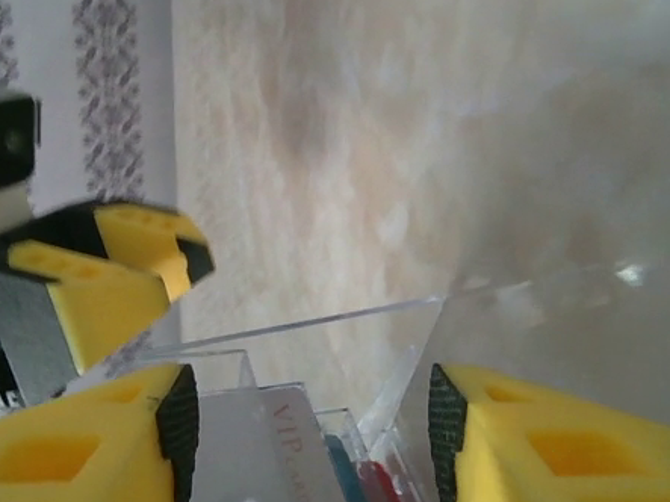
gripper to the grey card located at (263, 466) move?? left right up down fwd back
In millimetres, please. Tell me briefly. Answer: The fingertips need to go 13 millimetres to the left, 72 millimetres down and 42 millimetres forward.
